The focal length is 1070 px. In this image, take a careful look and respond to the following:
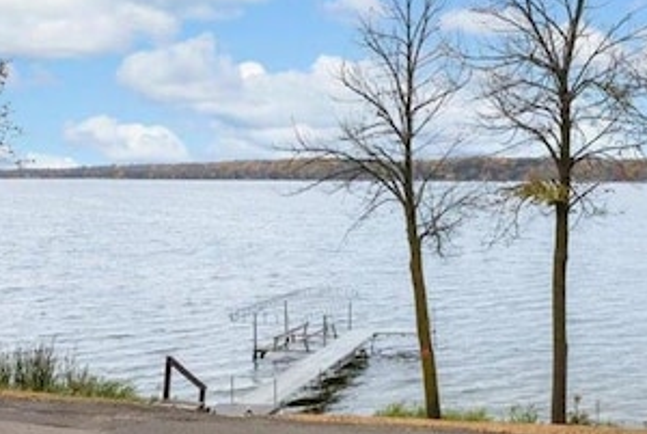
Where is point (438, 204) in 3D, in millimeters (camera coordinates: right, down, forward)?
(2415, -268, 22221)

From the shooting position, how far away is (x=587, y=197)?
1986cm

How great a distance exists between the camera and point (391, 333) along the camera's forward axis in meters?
45.6

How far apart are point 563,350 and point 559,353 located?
0.20 m

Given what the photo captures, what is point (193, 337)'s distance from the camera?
1725 inches

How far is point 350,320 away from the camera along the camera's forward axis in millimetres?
51378

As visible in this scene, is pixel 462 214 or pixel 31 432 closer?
pixel 31 432

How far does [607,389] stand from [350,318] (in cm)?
2168

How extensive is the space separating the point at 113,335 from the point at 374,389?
1253cm

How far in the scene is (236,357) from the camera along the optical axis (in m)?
39.8

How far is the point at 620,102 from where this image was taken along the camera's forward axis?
19.1m

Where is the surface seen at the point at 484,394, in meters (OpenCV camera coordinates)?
(4.65, 5.11, 30.82)

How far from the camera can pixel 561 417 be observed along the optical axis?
18.8 meters

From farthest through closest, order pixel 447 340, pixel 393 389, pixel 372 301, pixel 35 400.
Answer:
pixel 372 301
pixel 447 340
pixel 393 389
pixel 35 400

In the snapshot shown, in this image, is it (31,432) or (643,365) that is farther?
(643,365)

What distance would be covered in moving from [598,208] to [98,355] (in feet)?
72.8

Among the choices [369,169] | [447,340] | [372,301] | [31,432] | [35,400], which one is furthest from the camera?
[372,301]

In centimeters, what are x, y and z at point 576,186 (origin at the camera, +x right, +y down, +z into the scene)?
(483, -57, 2006)

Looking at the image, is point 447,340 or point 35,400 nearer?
point 35,400

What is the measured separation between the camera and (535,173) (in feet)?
70.2

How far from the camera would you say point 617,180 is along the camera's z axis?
21.1 m

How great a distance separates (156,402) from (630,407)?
15168 mm

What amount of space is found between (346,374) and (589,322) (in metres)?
12.9
